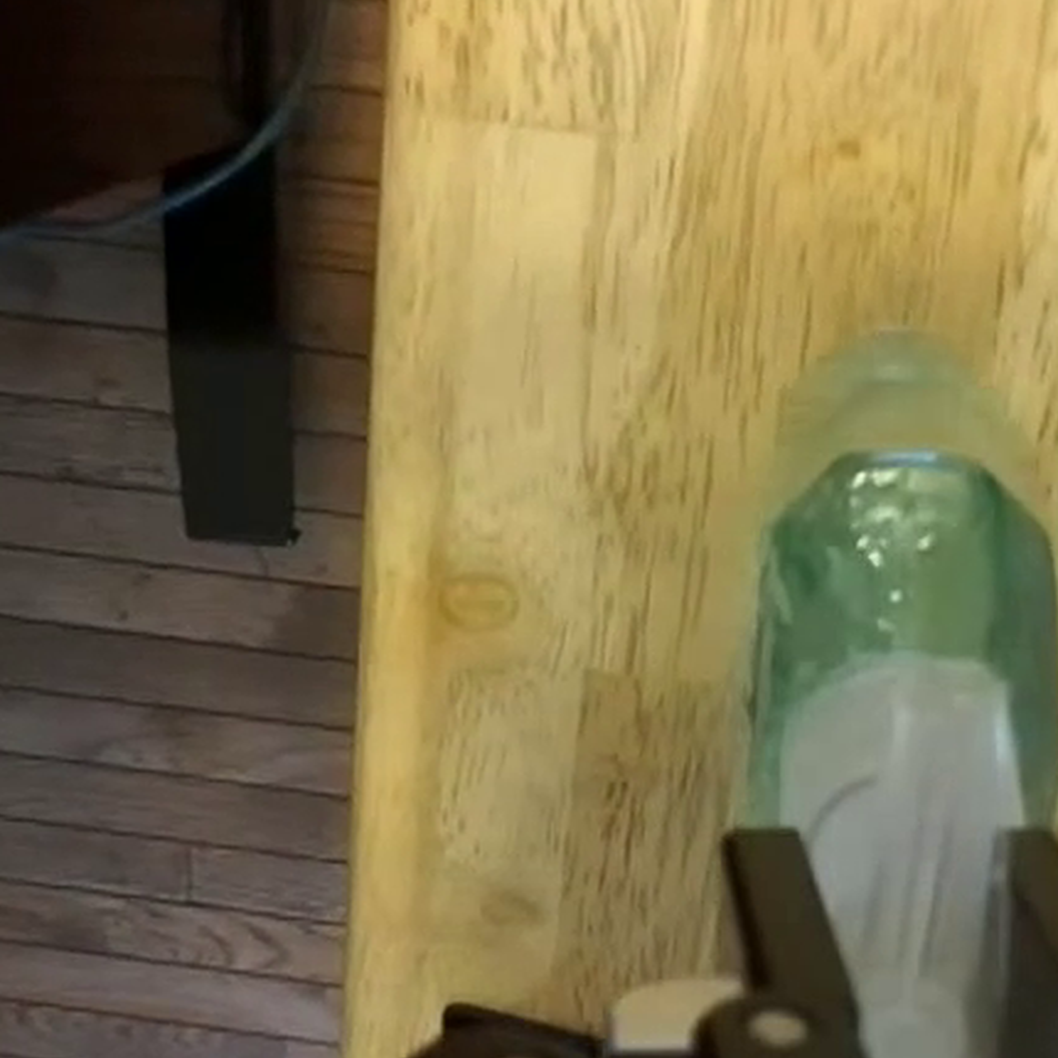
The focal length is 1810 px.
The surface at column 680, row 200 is 0.0 cm above the tabletop.
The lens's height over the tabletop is 31.9 cm.
